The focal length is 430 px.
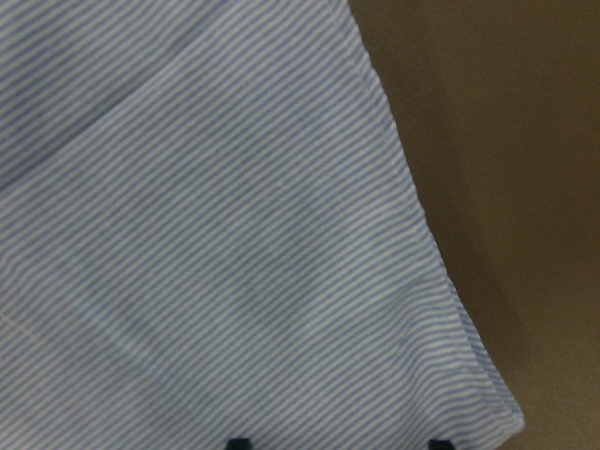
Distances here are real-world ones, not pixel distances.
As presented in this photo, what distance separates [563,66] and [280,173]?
0.105 m

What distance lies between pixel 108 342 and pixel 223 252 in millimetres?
49

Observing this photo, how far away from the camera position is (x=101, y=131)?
0.142 metres

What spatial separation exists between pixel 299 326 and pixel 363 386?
31 millimetres

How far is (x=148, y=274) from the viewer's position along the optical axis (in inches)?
5.84

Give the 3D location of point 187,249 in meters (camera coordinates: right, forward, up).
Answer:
(-0.039, 0.148, -0.009)

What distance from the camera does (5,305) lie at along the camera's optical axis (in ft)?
0.468

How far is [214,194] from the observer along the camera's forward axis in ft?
0.479

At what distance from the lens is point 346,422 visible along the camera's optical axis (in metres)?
0.152

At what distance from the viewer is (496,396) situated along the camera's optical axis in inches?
5.89

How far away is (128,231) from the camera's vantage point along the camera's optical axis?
14.6 cm

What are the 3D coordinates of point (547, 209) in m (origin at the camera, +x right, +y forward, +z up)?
(0.087, 0.153, 0.005)

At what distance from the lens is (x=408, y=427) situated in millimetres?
154

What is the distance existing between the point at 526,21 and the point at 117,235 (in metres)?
0.157

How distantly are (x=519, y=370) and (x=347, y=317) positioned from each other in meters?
0.067

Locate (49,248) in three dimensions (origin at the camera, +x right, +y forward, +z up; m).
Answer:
(-0.083, 0.142, -0.008)

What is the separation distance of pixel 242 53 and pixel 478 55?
0.080 metres

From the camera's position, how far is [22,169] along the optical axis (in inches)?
5.51
